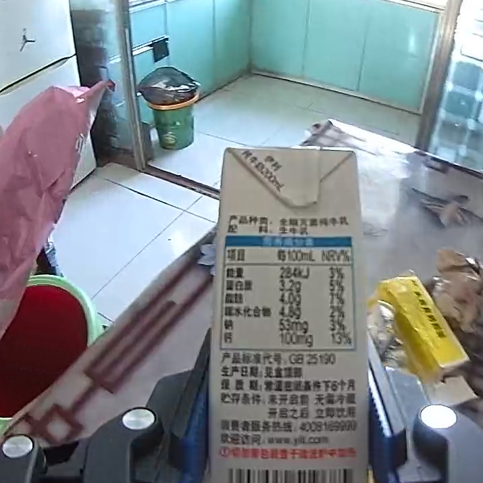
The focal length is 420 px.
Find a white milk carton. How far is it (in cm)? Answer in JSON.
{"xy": [289, 416], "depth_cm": 8.8}
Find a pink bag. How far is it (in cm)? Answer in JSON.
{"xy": [11, 217], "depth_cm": 16.3}
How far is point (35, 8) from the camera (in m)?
1.205
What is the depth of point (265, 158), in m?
0.112
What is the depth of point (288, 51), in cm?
269.8
